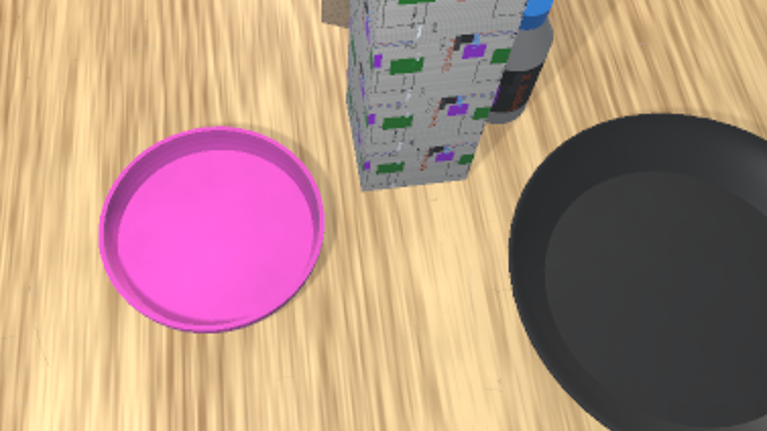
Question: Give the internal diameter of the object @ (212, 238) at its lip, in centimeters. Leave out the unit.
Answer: 14

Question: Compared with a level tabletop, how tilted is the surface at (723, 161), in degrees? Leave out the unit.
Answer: 38

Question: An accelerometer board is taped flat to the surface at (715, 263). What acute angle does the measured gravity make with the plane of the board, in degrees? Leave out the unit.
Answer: 90

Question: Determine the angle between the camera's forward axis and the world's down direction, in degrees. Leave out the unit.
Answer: 26

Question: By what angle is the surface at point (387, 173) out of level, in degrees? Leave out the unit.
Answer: 90

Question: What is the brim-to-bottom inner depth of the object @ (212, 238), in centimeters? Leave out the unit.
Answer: 2

